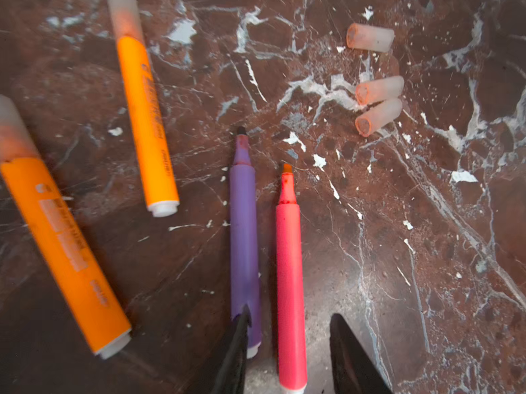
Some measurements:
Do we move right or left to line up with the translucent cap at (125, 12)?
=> left
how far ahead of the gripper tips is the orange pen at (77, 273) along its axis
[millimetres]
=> 21
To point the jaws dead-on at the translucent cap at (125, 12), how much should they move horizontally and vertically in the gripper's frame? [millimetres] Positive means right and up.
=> [-96, 120]
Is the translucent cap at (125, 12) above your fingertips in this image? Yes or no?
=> Yes.
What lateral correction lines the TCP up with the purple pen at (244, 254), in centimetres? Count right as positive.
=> -2.4
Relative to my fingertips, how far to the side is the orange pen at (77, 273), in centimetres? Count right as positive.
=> -9.9
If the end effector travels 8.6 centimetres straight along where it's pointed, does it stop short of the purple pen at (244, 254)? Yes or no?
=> No.
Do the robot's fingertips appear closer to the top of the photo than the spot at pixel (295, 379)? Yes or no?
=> Yes.
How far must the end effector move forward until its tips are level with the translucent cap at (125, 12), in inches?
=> 4.2
